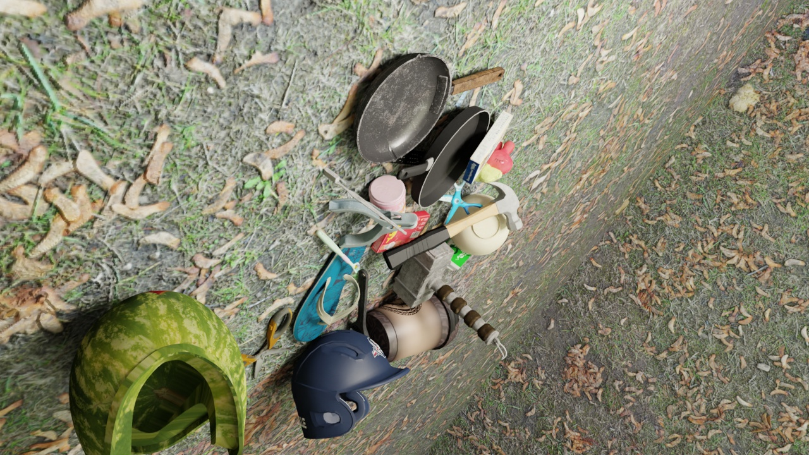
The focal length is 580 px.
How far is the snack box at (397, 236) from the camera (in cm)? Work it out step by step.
Edge pixels: (376, 252), (429, 213)
Real size parallel to the image plane ≈ 14.3 cm
Size in the image = √((429 − 376)² + (252 − 213)²) = 66 px
Distance = focal length × real size ÷ size in the image = 580 × 14.3 ÷ 66 = 125.7 cm
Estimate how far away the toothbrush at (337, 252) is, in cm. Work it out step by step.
Edge pixels: (317, 229), (358, 270)
Real size parallel to the image plane ≈ 10.9 cm
Size in the image = √((358 − 317)² + (270 − 229)²) = 58 px
Distance = focal length × real size ÷ size in the image = 580 × 10.9 ÷ 58 = 109.0 cm
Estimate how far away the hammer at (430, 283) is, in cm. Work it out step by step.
Edge pixels: (440, 244), (504, 358)
Real size parallel to the image plane ≈ 30.3 cm
Size in the image = √((504 − 440)² + (358 − 244)²) = 131 px
Distance = focal length × real size ÷ size in the image = 580 × 30.3 ÷ 131 = 134.2 cm
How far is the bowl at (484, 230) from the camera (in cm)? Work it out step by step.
Edge pixels: (478, 193), (478, 256)
Real size parallel to the image plane ≈ 14.8 cm
Size in the image = 256 − 193 = 63 px
Distance = focal length × real size ÷ size in the image = 580 × 14.8 ÷ 63 = 136.3 cm
